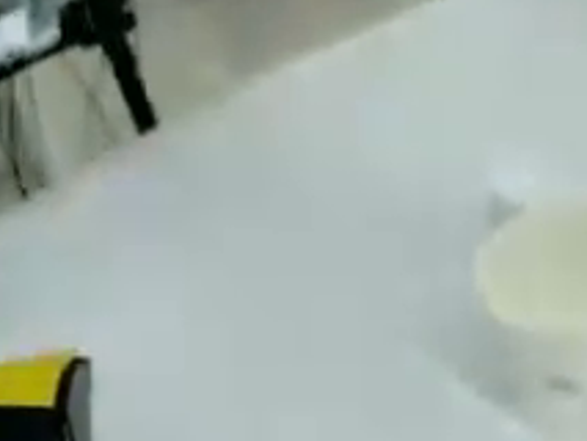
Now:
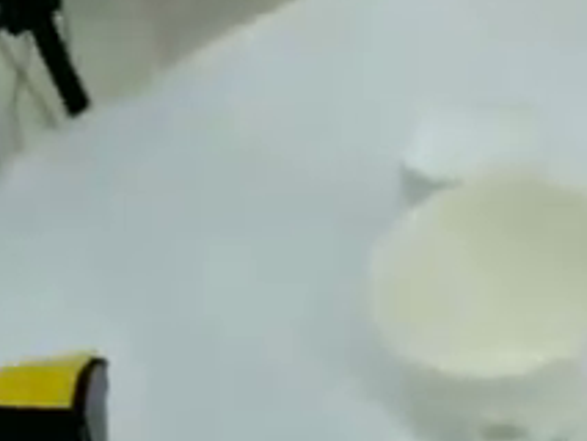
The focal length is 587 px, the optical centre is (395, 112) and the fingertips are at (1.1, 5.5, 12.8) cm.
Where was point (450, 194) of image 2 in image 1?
[520, 219]
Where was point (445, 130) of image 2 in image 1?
[496, 165]
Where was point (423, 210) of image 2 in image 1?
[503, 232]
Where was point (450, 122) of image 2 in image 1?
[498, 157]
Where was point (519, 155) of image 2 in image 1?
[565, 188]
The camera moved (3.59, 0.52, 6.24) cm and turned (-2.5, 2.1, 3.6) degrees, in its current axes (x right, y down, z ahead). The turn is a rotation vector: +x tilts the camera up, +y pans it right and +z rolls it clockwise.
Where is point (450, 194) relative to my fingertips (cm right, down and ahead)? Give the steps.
Match in image 1: (520, 219)
Lens distortion: too large to triangulate
Depth ≈ 18.1 cm
Right of the camera = (x - centre x) * depth / focal length = (450 - 395) * 18.1 / 587 = 1.7 cm
Down from the camera = (y - centre y) * depth / focal length = (194 - 112) * 18.1 / 587 = 2.5 cm
From the fingertips = (right, down, depth) - fingertips = (1.7, 2.5, 18.1) - (1.1, 5.5, 12.8) = (0.6, -3.0, 5.3) cm
Between the fingers? no
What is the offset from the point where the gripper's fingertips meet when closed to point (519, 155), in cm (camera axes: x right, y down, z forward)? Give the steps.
Match in image 1: (565, 188)
Lens distortion: too large to triangulate
Depth ≈ 19.3 cm
Right of the camera = (x - centre x) * depth / focal length = (519 - 395) * 19.3 / 587 = 4.1 cm
Down from the camera = (y - centre y) * depth / focal length = (155 - 112) * 19.3 / 587 = 1.4 cm
From the fingertips = (right, down, depth) - fingertips = (4.1, 1.4, 19.3) - (1.1, 5.5, 12.8) = (3.0, -4.1, 6.5) cm
Between the fingers? no
